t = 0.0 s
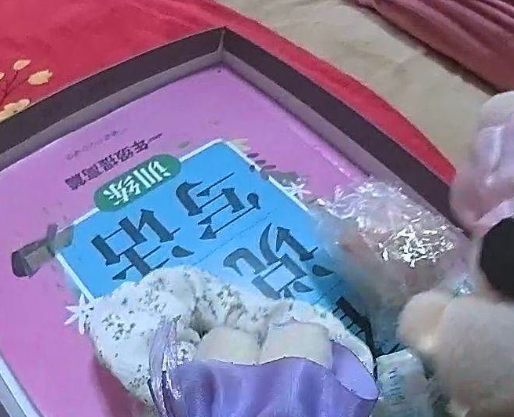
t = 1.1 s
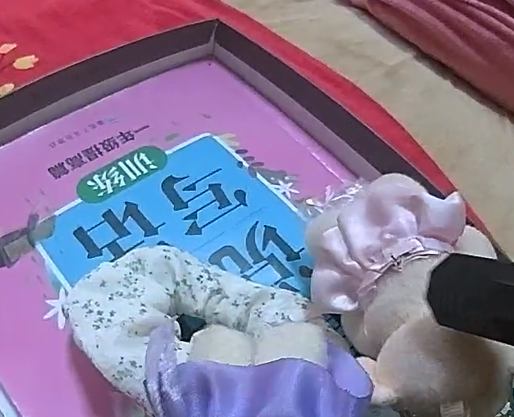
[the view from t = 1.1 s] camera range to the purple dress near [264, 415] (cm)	10.0
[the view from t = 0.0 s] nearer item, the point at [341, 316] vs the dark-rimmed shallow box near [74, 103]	point at [341, 316]
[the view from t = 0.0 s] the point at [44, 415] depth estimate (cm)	17.2
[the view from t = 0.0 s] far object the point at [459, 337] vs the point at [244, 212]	point at [244, 212]
